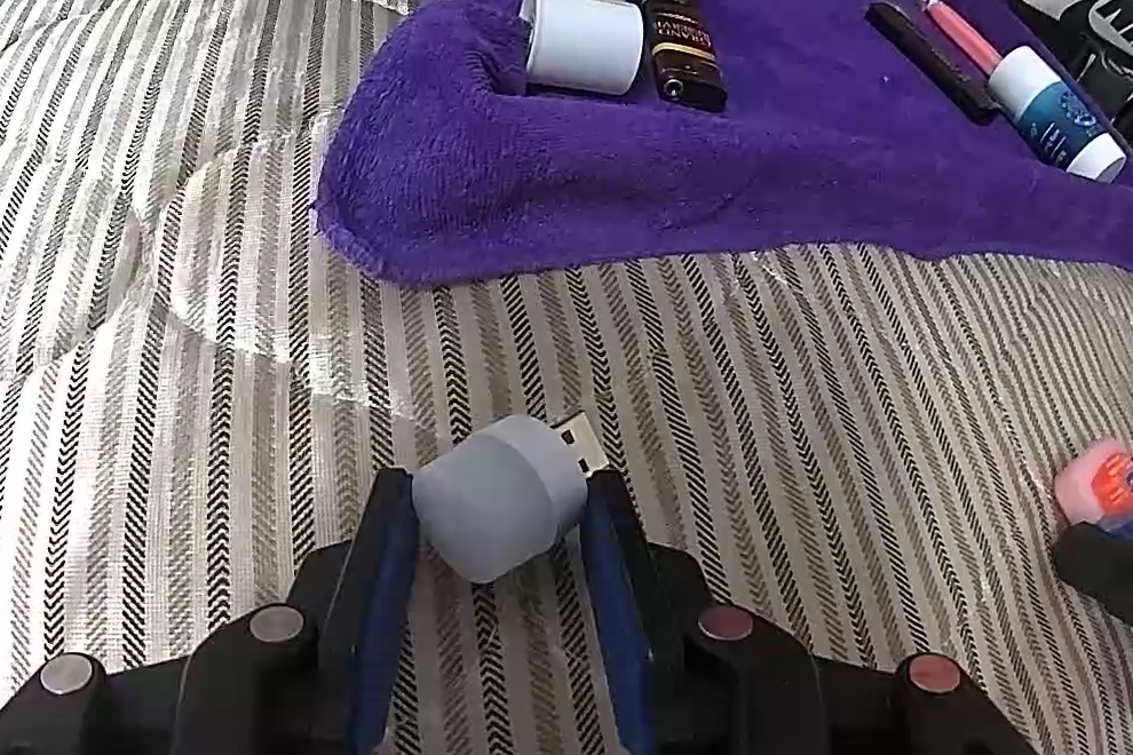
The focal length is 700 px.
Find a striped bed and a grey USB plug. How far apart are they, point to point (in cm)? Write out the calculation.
Striped bed: pixel (50, 225), depth: about 14.8 cm
Grey USB plug: pixel (504, 511), depth: about 10.8 cm
Gap in the image plane: about 12.3 cm
Depth gap = 14.8 - 10.8 = 4.0 cm
Total distance = sqrt(gap in the image plane^2 + depth gap^2) = sqrt(12.3^2 + 4.0^2) = 12.9 cm
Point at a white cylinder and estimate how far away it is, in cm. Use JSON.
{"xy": [585, 40], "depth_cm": 17.9}
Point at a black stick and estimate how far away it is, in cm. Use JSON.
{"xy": [933, 58], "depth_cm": 26.3}
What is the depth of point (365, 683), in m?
0.073
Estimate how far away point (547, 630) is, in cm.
11.7
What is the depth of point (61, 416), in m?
0.122
